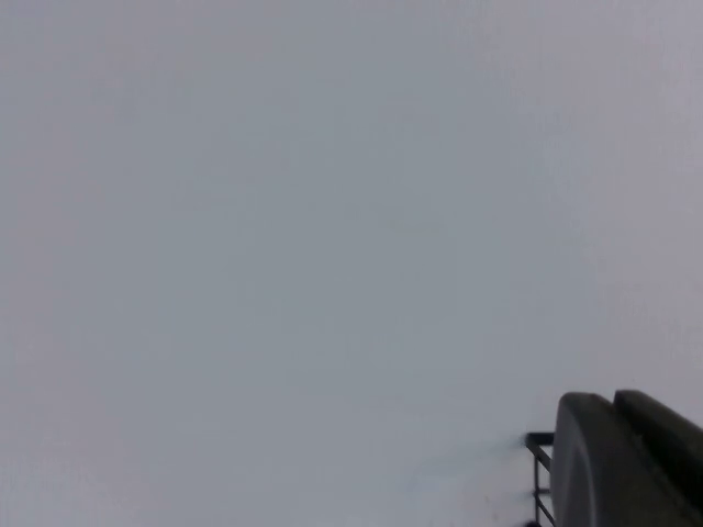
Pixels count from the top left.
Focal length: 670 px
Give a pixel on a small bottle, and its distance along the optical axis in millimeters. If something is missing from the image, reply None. None
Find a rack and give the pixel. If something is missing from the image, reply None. (538, 462)
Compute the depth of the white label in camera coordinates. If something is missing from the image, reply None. None
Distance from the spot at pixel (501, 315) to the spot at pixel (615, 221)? about 133 mm
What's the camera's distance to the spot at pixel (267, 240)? about 586 mm
